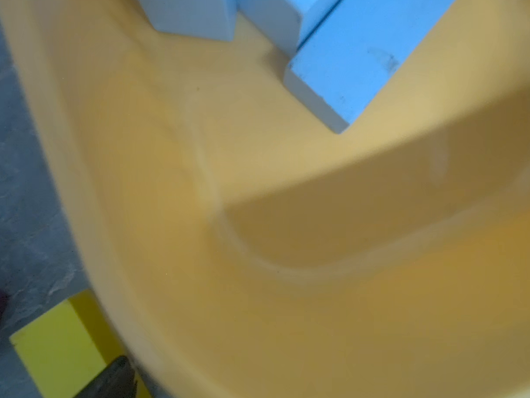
(1) Should a hand pushing the yellow block at x=66, y=346 toward the gripper rest on its right side, camera's view?
Solution: no
(2) If the light-blue block at x=382, y=19 stays put and the yellow block at x=66, y=346 is nudged sideways toward it, is the yellow block at x=66, y=346 nudged right or left?
Solution: right
(3) In photo terms, if a rope tied to the light-blue block at x=382, y=19 is pulled leftwards, does the light-blue block at x=382, y=19 move toward the centre or away from the centre?
Solution: toward the centre
